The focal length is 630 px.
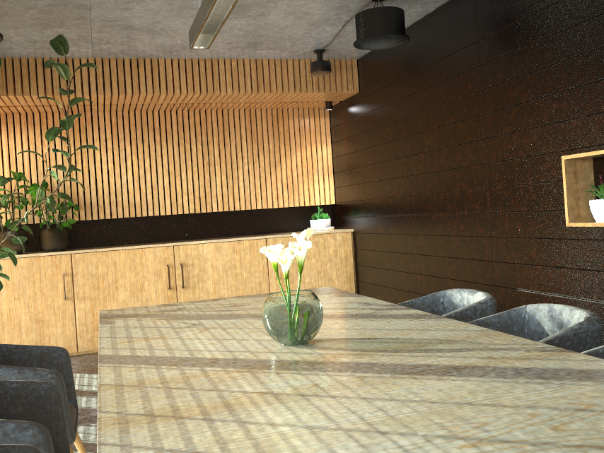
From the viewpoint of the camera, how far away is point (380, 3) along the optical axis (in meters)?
5.73

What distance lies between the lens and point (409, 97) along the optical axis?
6.91 metres

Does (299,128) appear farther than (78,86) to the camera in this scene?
Yes

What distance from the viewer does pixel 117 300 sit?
7.74m

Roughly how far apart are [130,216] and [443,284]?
4264 mm

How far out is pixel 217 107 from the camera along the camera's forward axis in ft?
27.8

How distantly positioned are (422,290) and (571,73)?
305 cm

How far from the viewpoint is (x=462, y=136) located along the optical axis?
598 centimetres

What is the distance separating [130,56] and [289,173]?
2.86 meters

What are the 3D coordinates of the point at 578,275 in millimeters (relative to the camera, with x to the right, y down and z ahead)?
(2034, 358, 4677)

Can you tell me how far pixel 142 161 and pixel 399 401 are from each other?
7.01m

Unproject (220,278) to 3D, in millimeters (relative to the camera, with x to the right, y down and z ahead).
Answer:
(-1062, 678, 8137)

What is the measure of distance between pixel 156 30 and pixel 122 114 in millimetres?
2503

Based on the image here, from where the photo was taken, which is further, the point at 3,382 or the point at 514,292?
the point at 514,292

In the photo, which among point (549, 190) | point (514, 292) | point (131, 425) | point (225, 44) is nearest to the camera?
point (131, 425)

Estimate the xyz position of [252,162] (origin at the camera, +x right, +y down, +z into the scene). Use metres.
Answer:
(-0.70, -0.92, 8.89)

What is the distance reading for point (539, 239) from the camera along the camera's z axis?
505 cm

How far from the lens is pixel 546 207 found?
195 inches

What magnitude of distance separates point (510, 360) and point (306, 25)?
16.0 feet

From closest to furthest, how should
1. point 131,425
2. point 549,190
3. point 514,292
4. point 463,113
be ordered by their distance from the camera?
point 131,425 → point 549,190 → point 514,292 → point 463,113

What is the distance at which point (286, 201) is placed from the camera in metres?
9.04

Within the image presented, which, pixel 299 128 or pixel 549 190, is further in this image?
pixel 299 128

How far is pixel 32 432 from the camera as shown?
7.64 ft
